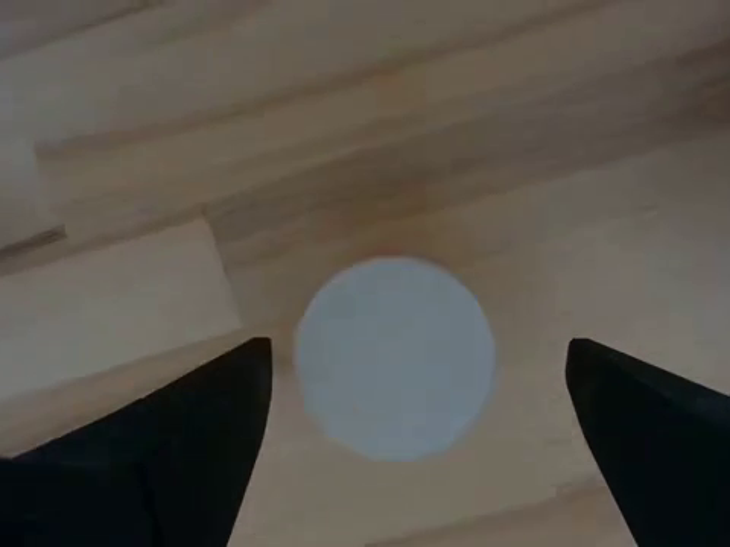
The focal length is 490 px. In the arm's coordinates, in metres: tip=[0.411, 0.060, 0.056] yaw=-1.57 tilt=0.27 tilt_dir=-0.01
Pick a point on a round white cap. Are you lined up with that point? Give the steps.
Round white cap: at (396, 376)
Where the gripper would land: (426, 363)
Error right in the picture: about -0.006 m
Error up in the picture: about -0.002 m
Picture right, in the arm's axes = (cos(yaw), sin(yaw)) = (cos(-1.57), sin(-1.57)) = (0.001, -1.000)
Picture up, in the arm's axes = (-sin(yaw), cos(yaw)) = (1.000, 0.001)
Move = error right * picture right + error up * picture up = -0.006 * (0.001, -1.000) + (-0.002) * (1.000, 0.001) = (-0.002, 0.006) m
Goal = tip + move = (0.411, 0.060) + (-0.002, 0.006) = (0.409, 0.066) m
Distance to move = sqrt((-0.002)^2 + 0.006^2) = 0.006 m
Lined up (within 0.02 m)? 0.006 < 0.02, so yes
